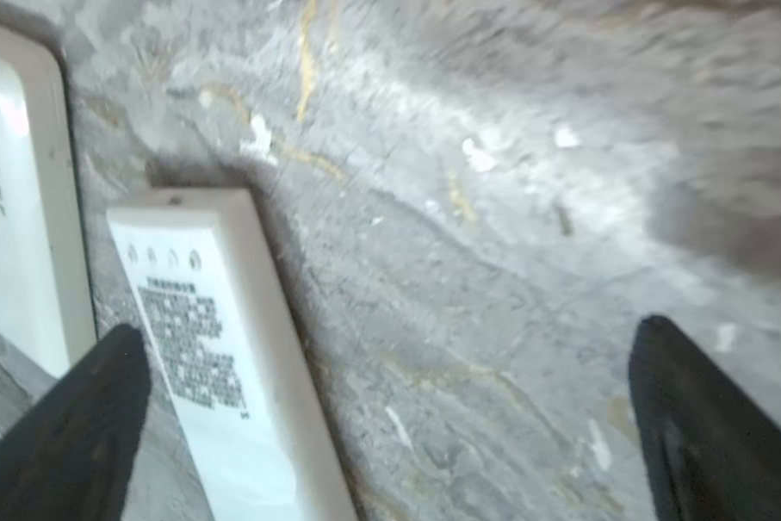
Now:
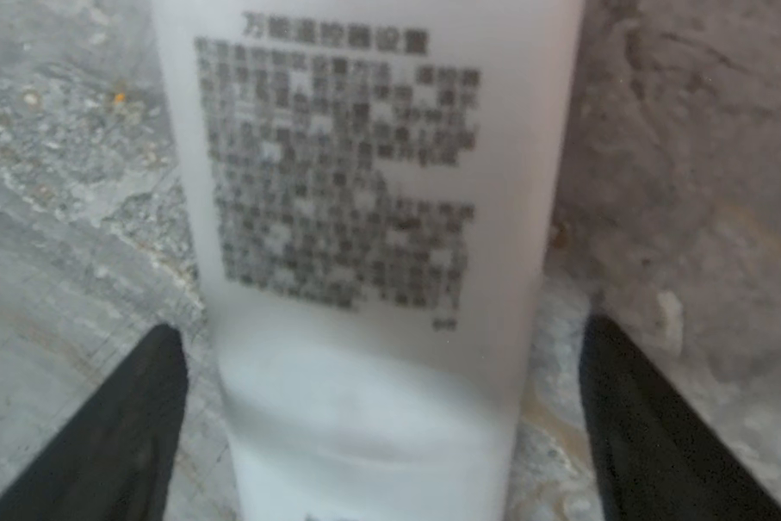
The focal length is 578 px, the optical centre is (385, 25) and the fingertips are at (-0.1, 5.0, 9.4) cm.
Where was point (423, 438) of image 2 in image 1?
[265, 485]
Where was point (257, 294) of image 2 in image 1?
[183, 400]
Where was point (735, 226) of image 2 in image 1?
[393, 366]
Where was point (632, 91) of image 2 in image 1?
[321, 295]
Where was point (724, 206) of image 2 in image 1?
[383, 354]
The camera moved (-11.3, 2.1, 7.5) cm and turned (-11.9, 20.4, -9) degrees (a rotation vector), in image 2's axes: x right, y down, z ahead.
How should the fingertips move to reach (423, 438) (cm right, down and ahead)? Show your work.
Match in image 1: (265, 485)
Lens distortion: small
Without the rotation = (265, 485) rotated by (11.9, -20.4, 9) degrees = (-11, 330)
Disparity in x = -11 - 423 = -434 px
Pixels from centre = -11 - 385 = -396 px
Depth = (focal length * move right - pixels from centre * move ahead) / disparity = (578 * (-11.3) - (-396) * 7.5) / (-434) = (-6531.4 - (-2970)) / (-434) = -3561.4 / (-434) = 8.2 cm
Right of the camera: about 0.6 cm
Down from the camera: about 5.5 cm
From the fingertips = (right, down, depth) - fingertips = (0.6, 5.5, 8.2) - (-0.1, 5.0, 9.4) = (0.7, 0.5, -1.2) cm
If I closed now, would that point be between the fingertips? yes
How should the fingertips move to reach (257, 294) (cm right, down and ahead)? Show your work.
Match in image 1: (183, 400)
Lens distortion: small
Without the rotation = (183, 400) rotated by (11.9, -20.4, 9) degrees = (-111, 254)
Disparity in x = -111 - 257 = -368 px
Pixels from centre = -111 - 385 = -496 px
Depth = (focal length * move right - pixels from centre * move ahead) / disparity = (578 * (-11.3) - (-496) * 7.5) / (-368) = (-6531.4 - (-3720)) / (-368) = -2811.4 / (-368) = 7.6 cm
Right of the camera: about -1.7 cm
Down from the camera: about 3.3 cm
From the fingertips = (right, down, depth) - fingertips = (-1.7, 3.3, 7.6) - (-0.1, 5.0, 9.4) = (-1.6, -1.7, -1.8) cm
If I closed now, would that point be between the fingertips? no
